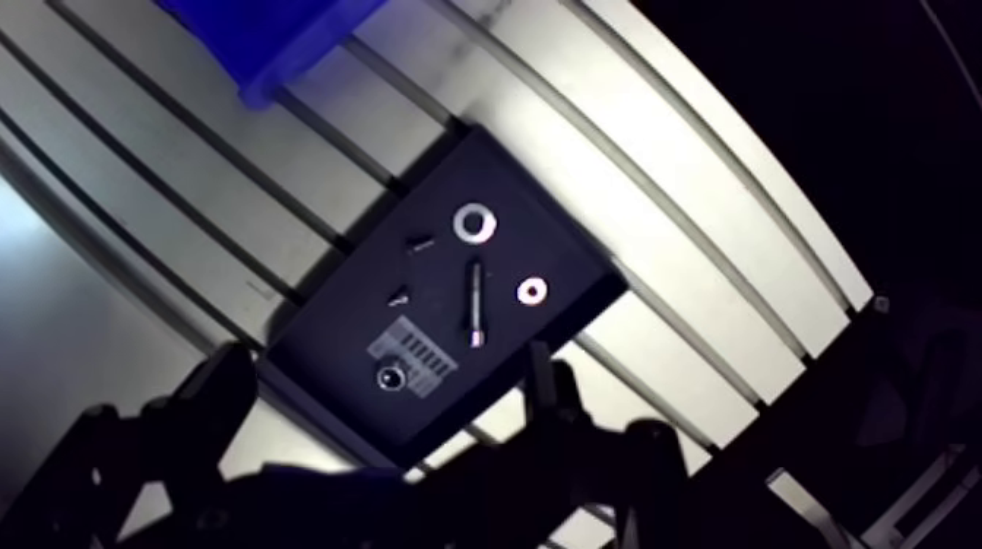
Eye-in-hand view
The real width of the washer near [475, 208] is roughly 25mm.
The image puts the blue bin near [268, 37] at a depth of 291mm.
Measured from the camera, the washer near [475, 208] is 321mm away.
